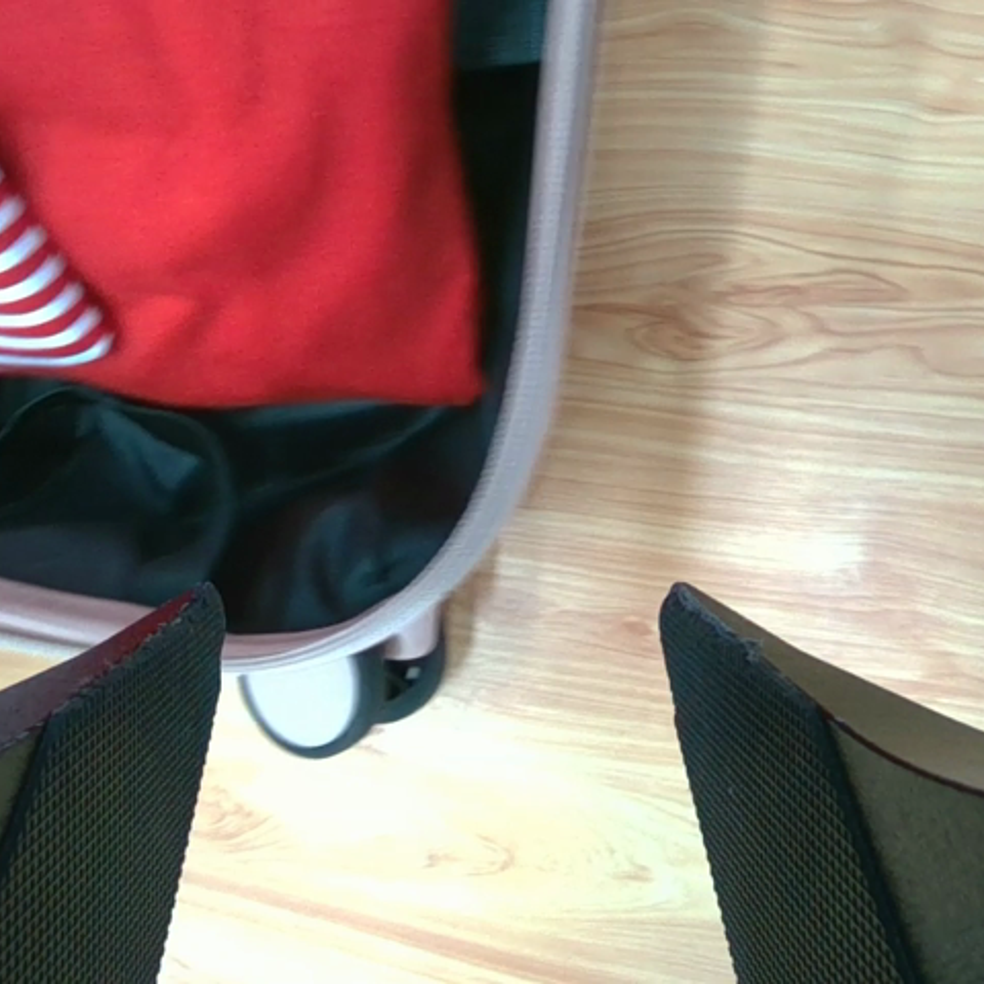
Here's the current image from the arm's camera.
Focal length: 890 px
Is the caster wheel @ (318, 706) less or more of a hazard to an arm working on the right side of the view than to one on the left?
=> Less.
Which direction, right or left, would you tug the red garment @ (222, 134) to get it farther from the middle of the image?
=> Left.
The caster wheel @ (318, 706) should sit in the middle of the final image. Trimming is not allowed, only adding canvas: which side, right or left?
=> Left.
